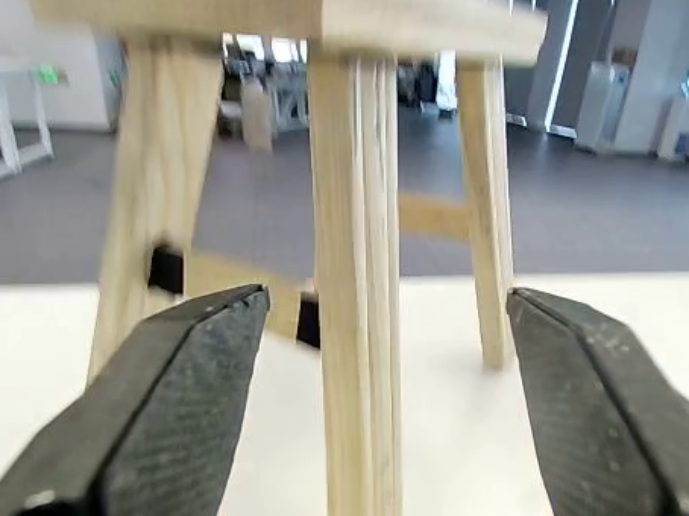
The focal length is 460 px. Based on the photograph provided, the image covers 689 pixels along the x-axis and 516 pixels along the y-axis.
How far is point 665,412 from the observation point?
5.3 cm

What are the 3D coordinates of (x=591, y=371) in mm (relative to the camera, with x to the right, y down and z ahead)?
(34, 16, 60)

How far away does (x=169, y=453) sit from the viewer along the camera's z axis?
6.3 centimetres

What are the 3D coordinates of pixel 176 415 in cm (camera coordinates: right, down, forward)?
(-2.3, 2.2, 6.6)

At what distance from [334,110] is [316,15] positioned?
1.09 inches

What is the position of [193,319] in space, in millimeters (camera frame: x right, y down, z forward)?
(-24, 10, 76)

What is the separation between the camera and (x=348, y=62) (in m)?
0.132

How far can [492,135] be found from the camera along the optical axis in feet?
0.903

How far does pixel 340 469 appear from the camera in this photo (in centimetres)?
16.5

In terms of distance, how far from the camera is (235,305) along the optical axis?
0.087m

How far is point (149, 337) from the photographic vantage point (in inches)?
2.85

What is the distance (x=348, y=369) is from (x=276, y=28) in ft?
0.338

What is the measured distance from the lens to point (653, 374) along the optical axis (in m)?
0.058

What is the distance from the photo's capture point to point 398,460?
0.179 m
